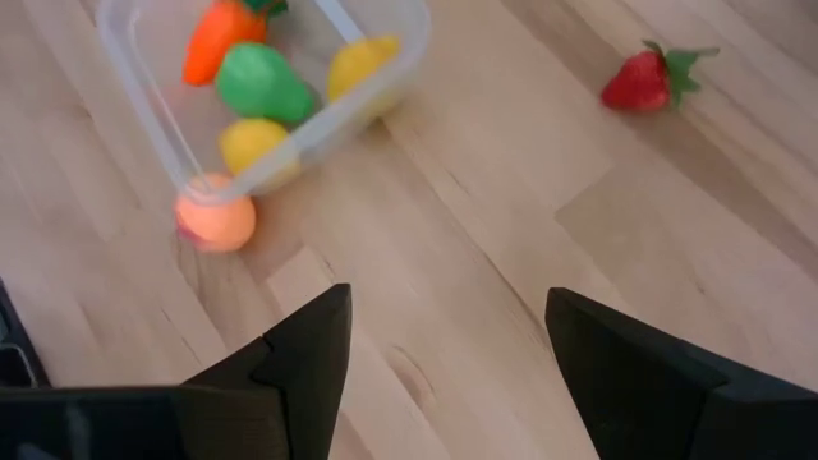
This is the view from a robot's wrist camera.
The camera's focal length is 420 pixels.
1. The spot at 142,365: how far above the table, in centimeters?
0.0 cm.
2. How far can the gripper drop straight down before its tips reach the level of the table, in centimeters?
15.4 cm.
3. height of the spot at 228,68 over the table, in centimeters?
4.9 cm.
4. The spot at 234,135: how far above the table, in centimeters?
4.4 cm.
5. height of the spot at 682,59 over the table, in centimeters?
2.7 cm.
